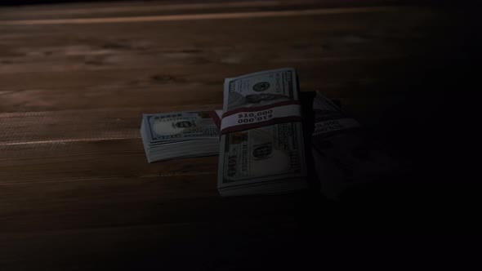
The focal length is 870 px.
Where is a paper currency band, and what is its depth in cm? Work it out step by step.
Position in the image: (260, 116)
Opposite edges: (220, 123), (300, 109)
Size in the image = sqrt((300 - 220)^2 + (123 - 109)^2) = 81 px
Physical size ≈ 6.7 cm
Distance = focal length * physical size / size in the image = 870 * 6.7 / 81 = 72.0 cm
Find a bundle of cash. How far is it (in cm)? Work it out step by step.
Position in the image: (261, 135)
Opposite edges: (258, 192), (266, 71)
Size in the image = sqrt((266 - 258)^2 + (192 - 71)^2) = 121 px
Physical size ≈ 9.8 cm
Distance = focal length * physical size / size in the image = 870 * 9.8 / 121 = 70.5 cm
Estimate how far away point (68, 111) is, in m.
0.82
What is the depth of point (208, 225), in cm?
64.1
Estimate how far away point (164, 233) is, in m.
0.64
